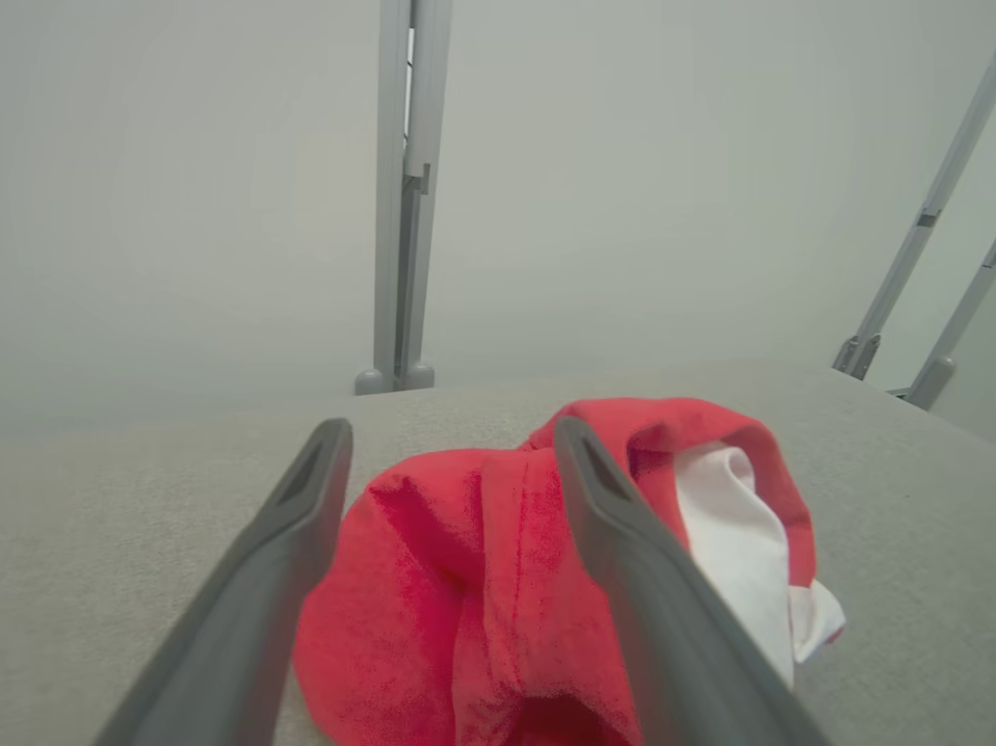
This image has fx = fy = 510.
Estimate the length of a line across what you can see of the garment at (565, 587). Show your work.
Actual span ≈ 20.1 cm
Endpoints: (298, 679), (805, 506)
Span in pixels = √((805 − 298)² + (679 − 506)²) = 536 px
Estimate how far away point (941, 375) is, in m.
0.977
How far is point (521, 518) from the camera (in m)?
0.151
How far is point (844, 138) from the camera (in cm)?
77.8
